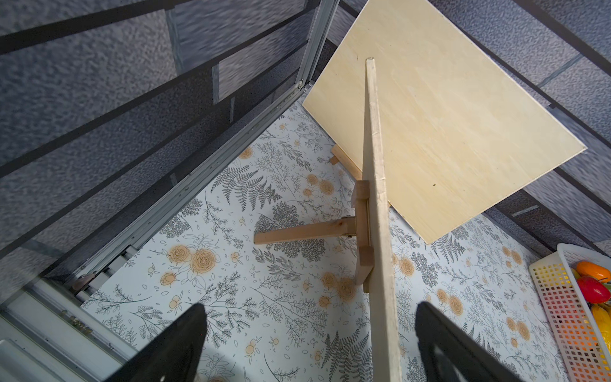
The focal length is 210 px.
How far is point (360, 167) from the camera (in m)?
0.522
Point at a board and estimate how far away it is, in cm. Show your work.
Position in the image: (472, 139)
Edge pixels: (341, 42), (507, 196)
Size in pixels = √((507 − 341)² + (196 − 42)²) = 226 px
True size ≈ 43.9 cm
Distance from the camera = focal length × true size / size in pixels = 210 × 43.9 / 226 = 40.8 cm
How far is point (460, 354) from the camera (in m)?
0.068
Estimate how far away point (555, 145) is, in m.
0.358
